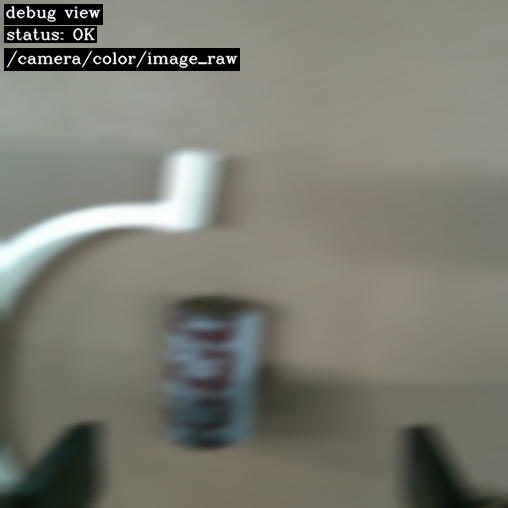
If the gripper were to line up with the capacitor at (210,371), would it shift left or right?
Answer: Left.
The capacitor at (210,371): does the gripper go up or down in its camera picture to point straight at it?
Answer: Up.
